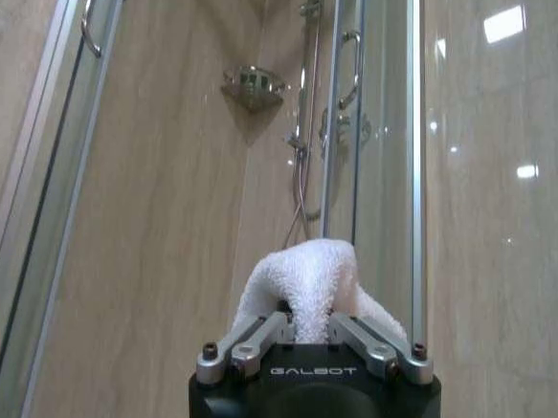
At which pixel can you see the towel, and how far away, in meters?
(308, 282), 0.187 meters

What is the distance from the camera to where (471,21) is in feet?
3.311

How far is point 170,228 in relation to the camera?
1305 mm

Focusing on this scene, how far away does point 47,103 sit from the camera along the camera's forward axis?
95.8 centimetres

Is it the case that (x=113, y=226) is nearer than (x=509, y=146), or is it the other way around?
(x=509, y=146)

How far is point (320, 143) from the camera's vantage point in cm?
132.3

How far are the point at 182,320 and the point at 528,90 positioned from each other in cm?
134.0

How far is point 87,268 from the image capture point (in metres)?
1.065

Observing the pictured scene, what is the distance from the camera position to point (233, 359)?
137mm

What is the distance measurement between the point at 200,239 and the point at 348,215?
887 millimetres

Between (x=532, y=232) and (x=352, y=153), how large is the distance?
0.513 metres

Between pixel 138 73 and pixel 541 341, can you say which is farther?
pixel 138 73

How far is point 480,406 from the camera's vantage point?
0.781 metres

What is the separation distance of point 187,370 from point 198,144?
73.5 cm

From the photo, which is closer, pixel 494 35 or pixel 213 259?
pixel 494 35

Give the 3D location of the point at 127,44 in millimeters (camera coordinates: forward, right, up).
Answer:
(1229, -589, 483)

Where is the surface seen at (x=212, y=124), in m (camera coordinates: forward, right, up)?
(1.509, -0.315, 0.304)

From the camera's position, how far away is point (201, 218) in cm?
142.4
